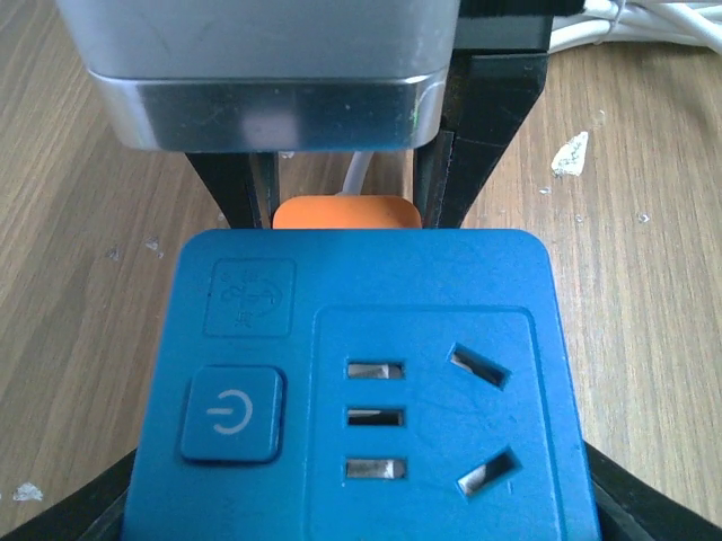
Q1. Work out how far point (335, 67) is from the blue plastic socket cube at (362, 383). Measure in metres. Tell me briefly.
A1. About 0.041 m.

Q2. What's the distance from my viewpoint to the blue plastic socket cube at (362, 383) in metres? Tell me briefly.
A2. 0.062 m, roughly.

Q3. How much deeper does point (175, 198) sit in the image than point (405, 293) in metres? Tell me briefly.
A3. Point (175, 198) is 0.111 m farther back.

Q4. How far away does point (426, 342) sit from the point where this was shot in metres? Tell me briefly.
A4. Estimated at 0.065 m.

